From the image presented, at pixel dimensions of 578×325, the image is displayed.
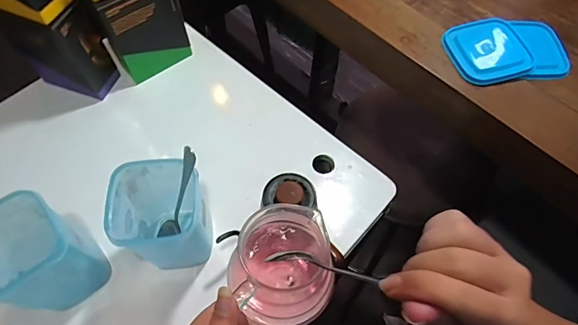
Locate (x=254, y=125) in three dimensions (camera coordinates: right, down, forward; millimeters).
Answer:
(-58, -63, 639)

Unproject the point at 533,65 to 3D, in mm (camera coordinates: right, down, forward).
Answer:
(311, -123, 471)

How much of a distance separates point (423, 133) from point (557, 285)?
38.1 centimetres

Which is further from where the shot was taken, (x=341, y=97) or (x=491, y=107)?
(x=341, y=97)

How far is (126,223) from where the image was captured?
450 mm

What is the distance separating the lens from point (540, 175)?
0.463 m

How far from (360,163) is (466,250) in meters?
0.401

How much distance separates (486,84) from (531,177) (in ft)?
0.449

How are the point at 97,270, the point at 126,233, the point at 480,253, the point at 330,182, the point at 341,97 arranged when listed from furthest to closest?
the point at 341,97 → the point at 330,182 → the point at 97,270 → the point at 126,233 → the point at 480,253

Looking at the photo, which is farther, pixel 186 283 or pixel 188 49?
pixel 188 49

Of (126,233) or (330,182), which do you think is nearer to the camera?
(126,233)

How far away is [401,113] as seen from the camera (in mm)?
855

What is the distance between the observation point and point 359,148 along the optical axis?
0.858 meters

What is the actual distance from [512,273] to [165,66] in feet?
2.064

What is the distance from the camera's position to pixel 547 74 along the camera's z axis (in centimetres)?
46.8

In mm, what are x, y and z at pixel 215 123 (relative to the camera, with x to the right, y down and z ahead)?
(-126, -67, 642)

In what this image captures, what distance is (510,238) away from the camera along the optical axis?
66.9 centimetres

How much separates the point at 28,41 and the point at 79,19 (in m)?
0.087

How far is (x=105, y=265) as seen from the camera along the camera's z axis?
20.05 inches

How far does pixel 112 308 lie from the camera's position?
50.3 cm

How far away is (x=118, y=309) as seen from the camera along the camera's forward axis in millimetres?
505

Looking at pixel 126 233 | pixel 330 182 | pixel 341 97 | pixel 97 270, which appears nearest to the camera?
pixel 126 233

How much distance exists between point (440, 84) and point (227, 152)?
355mm
